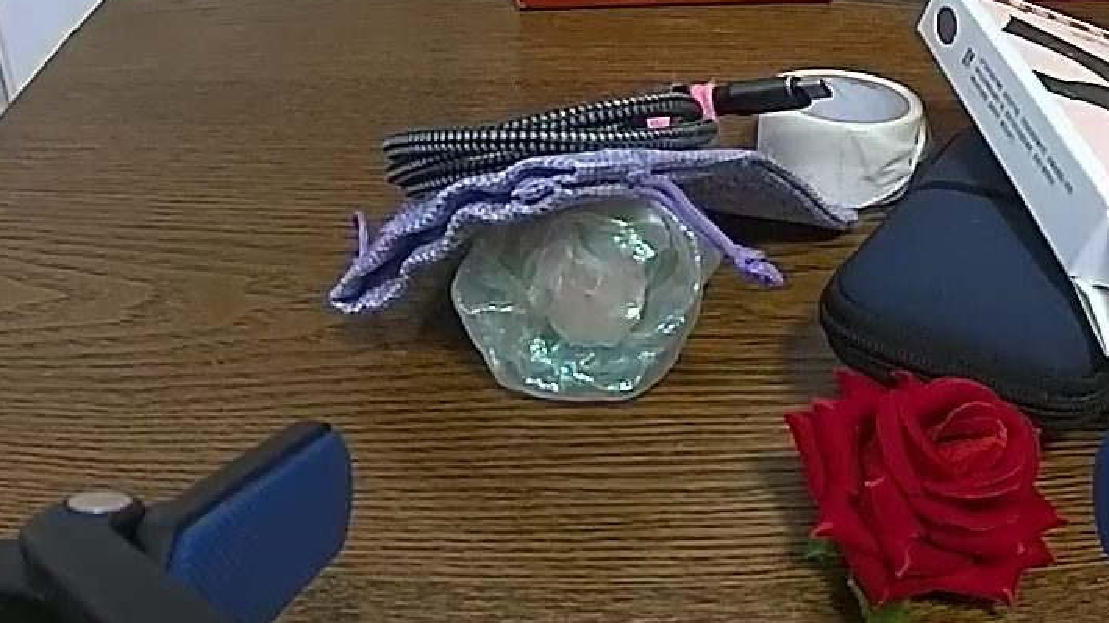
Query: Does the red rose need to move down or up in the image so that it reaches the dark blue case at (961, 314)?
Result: Up
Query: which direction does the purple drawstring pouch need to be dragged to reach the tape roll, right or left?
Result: Right
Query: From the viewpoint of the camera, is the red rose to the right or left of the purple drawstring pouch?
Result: Right
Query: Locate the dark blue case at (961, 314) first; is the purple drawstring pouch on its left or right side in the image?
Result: Left
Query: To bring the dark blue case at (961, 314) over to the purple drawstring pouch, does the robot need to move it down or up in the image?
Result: Up
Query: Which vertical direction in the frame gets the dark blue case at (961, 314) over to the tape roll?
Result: Up
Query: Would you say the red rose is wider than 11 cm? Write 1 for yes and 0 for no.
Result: 0
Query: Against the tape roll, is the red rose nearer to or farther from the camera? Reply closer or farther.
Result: Closer
